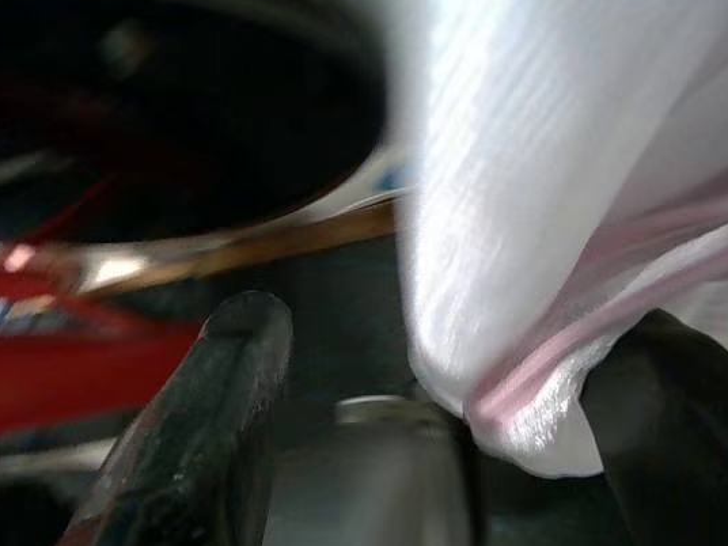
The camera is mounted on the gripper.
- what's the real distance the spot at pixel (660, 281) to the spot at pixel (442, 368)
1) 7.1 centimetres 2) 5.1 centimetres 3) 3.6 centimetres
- 3)
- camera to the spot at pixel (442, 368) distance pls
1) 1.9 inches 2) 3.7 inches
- 2)
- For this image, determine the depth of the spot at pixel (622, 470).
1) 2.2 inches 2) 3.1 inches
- 2)
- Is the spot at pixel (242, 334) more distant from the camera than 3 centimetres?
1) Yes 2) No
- 1)
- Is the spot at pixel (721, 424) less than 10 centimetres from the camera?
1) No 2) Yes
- 2)
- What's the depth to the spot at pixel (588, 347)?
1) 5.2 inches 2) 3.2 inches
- 2)
